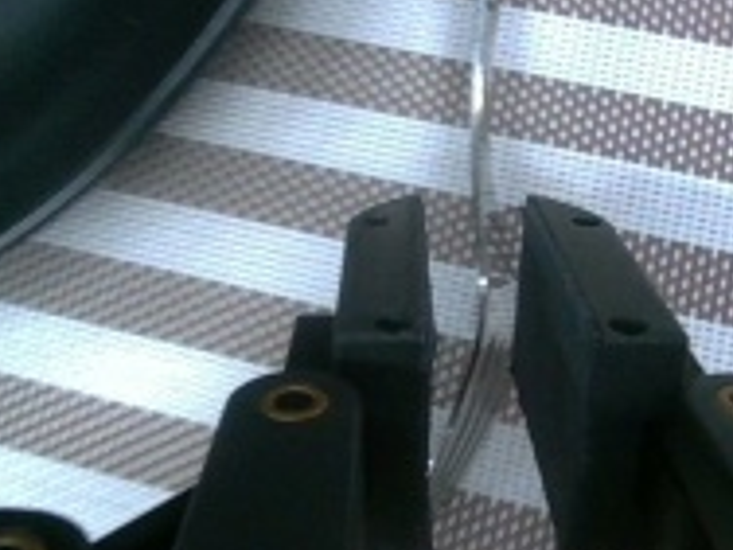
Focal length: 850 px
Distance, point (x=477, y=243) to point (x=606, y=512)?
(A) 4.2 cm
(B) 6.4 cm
(B) 6.4 cm
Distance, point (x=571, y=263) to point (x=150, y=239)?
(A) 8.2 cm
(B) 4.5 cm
(A) 8.2 cm
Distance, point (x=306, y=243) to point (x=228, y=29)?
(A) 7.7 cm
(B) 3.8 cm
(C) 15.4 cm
(B) 3.8 cm
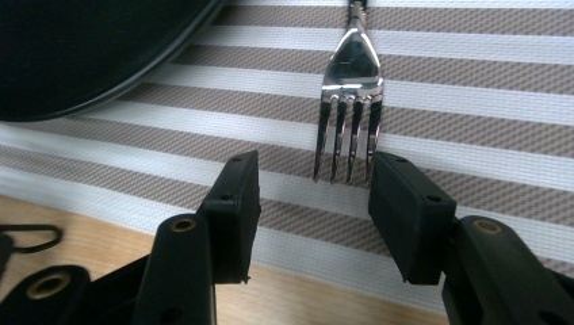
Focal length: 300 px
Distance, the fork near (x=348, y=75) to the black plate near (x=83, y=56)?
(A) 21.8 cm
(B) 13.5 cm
(B) 13.5 cm
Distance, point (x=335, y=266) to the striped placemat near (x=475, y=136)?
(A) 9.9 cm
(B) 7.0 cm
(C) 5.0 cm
(B) 7.0 cm
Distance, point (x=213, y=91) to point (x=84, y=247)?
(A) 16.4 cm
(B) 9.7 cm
(B) 9.7 cm
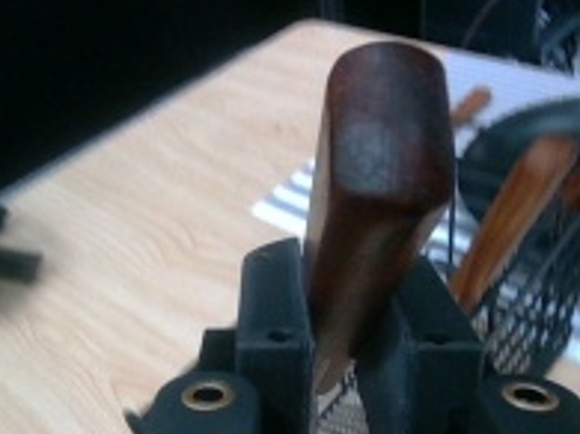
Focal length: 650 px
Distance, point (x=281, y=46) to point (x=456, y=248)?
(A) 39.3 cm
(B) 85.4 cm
(A) 39.3 cm
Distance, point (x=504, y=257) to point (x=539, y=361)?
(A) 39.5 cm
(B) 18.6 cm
(B) 18.6 cm
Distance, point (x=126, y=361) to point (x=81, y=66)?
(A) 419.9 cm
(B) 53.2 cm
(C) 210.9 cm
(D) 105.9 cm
(D) 105.9 cm
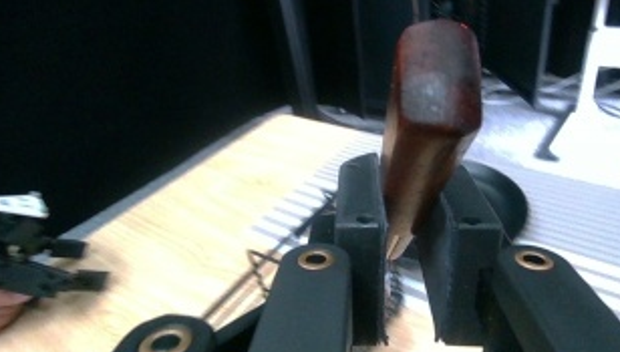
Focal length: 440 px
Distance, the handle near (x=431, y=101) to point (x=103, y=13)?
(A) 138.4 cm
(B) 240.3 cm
(A) 138.4 cm
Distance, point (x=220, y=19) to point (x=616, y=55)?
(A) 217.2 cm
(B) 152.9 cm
(B) 152.9 cm
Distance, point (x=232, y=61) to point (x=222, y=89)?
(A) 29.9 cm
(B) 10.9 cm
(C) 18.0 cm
(B) 10.9 cm
